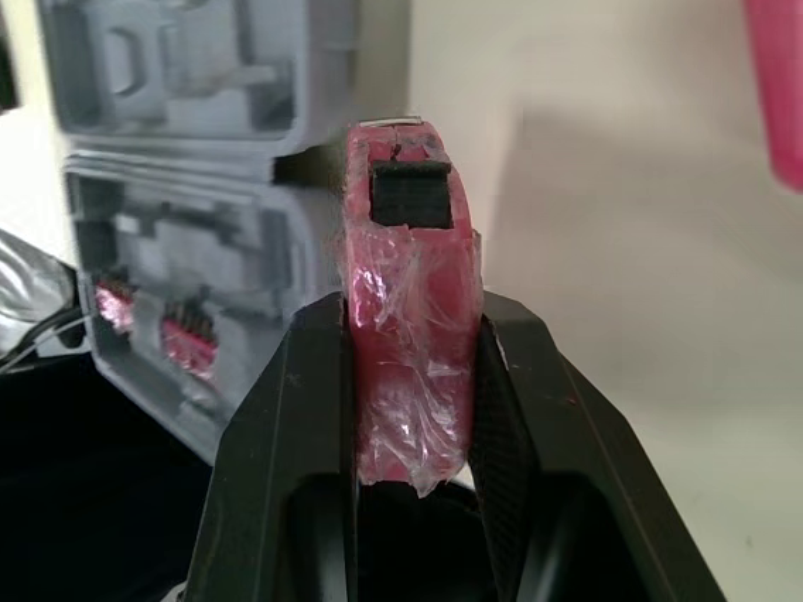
Q: Tell me the width of the pink tape measure near <407, 222> in the real world. (Unit: metres)
A: 0.018 meters
Q: What depth does the camera see the pink tape measure near <407, 222> at?
Options: 0.075 meters | 0.129 meters
A: 0.075 meters
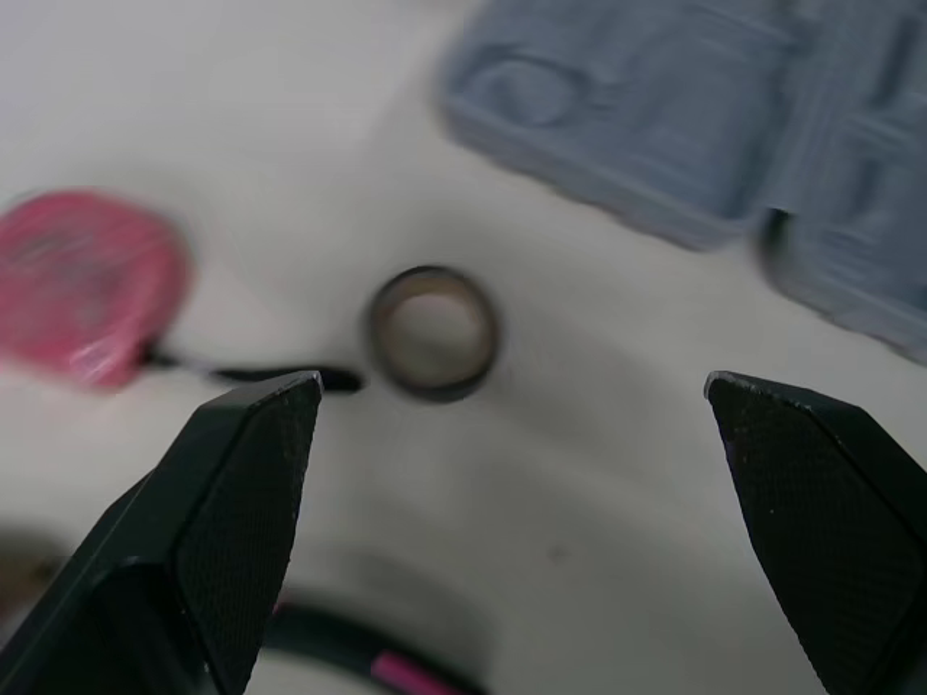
Q: Tell me the width of the roll near <429, 333> in the real world.
Options: 0.042 meters | 0.122 meters | 0.072 meters | 0.209 meters
A: 0.042 meters
Q: What depth does the camera see the roll near <429, 333> at?
Options: 0.173 meters | 0.350 meters | 0.709 meters | 1.436 meters
A: 0.173 meters
